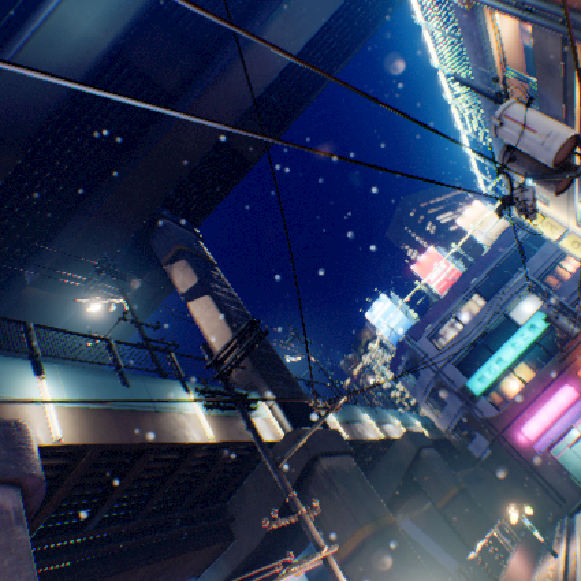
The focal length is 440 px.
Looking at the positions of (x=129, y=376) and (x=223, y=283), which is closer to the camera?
(x=129, y=376)

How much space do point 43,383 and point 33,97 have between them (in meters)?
13.5

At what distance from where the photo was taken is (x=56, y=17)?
58.0 feet

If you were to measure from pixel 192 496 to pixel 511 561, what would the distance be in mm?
13743

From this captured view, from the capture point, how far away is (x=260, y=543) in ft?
56.1

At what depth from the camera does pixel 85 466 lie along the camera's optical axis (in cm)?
1205

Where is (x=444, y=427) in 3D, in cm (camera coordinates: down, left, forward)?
(1066, -1232, 3399)

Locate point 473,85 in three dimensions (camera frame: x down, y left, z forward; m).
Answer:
(-5.12, -4.58, 10.01)

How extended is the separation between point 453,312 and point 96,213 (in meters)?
26.1

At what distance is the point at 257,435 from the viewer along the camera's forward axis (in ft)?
35.1

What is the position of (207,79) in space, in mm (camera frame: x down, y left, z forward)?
(-10946, 4178, 22579)

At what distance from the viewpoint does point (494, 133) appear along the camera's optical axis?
8.81 metres

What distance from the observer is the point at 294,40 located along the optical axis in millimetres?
22811

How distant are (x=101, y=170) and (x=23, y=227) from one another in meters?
4.86

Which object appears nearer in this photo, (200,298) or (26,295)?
(200,298)

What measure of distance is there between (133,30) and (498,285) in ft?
95.7

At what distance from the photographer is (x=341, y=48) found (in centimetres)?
2659

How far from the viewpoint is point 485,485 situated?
2380 inches

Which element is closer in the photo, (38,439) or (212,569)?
(38,439)

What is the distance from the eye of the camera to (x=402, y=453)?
28230 mm

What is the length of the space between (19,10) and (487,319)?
106 feet

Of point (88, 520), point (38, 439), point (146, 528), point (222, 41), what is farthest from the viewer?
point (222, 41)

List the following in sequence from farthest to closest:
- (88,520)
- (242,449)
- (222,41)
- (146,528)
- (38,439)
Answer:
1. (222,41)
2. (242,449)
3. (146,528)
4. (88,520)
5. (38,439)
